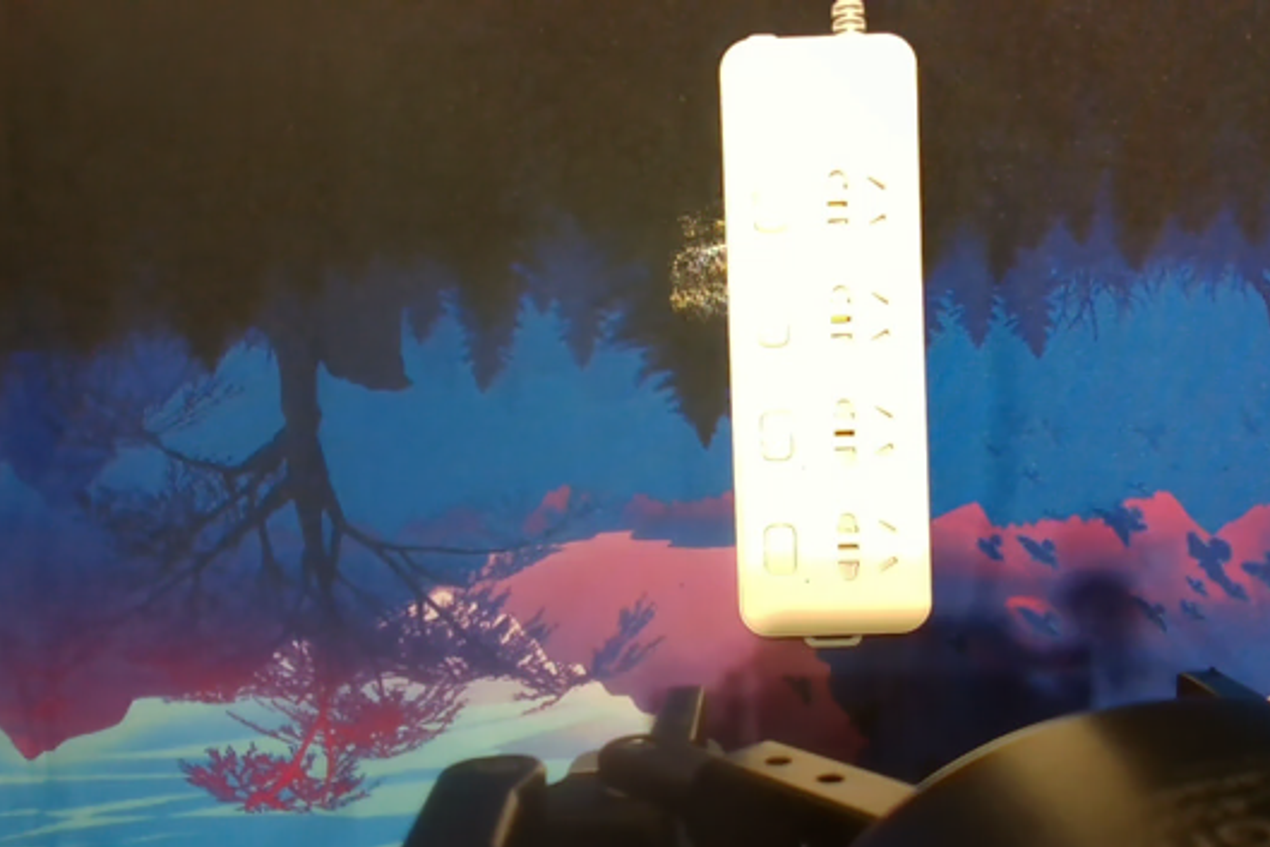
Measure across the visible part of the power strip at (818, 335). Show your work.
Real span ~ 7.0 cm
Endpoints: (731, 338), (923, 332)
Span in the image = sqrt((923 - 731)**2 + (338 - 332)**2) = 192 px
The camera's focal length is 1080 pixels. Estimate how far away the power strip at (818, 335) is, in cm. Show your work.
Distance from the camera = focal length * real span / span in the image = 1080 * 7.0 / 192 = 39.4 cm
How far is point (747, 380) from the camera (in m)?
0.400
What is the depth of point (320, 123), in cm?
42.4
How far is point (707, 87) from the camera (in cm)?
42.3
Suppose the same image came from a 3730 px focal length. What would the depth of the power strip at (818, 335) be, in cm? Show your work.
Distance from the camera = focal length * real span / span in the image = 3730 * 7.0 / 192 = 136.0 cm
